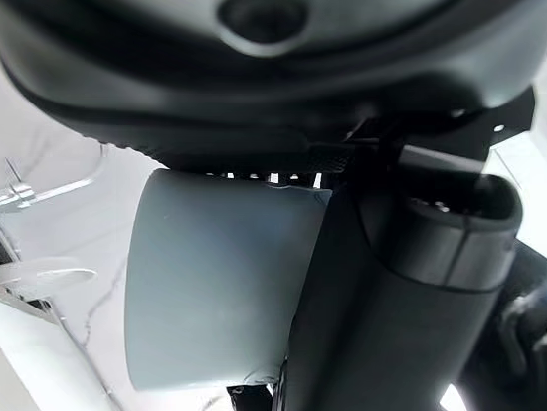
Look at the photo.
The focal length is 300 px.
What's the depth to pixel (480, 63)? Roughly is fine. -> The camera is 0.05 meters from pixel (480, 63).
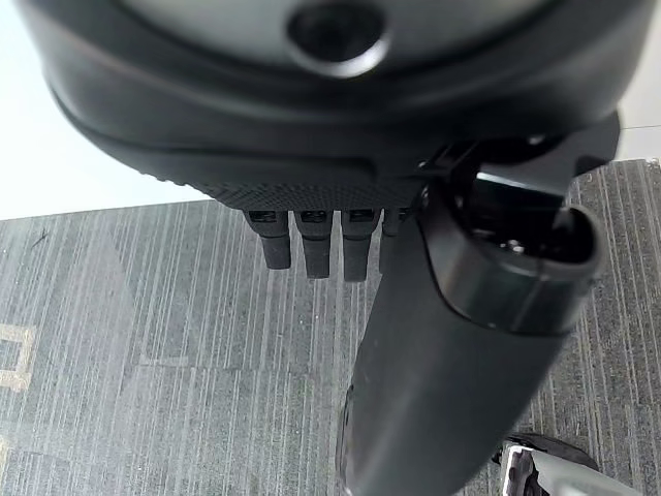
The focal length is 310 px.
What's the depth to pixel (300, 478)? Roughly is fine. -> The camera is 0.56 meters from pixel (300, 478).
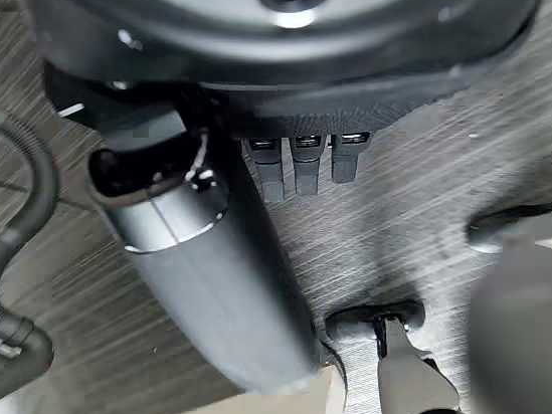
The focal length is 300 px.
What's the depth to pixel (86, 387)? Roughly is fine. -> The camera is 1.00 meters from pixel (86, 387).
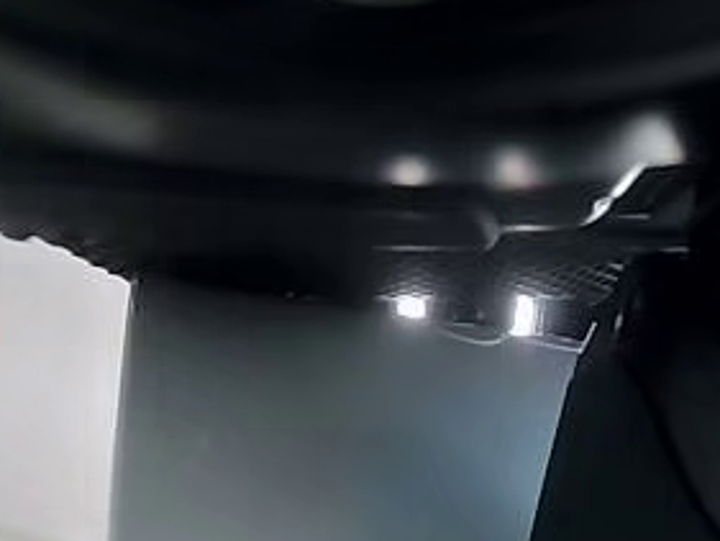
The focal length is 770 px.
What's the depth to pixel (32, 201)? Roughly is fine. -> The camera is 0.07 meters from pixel (32, 201).
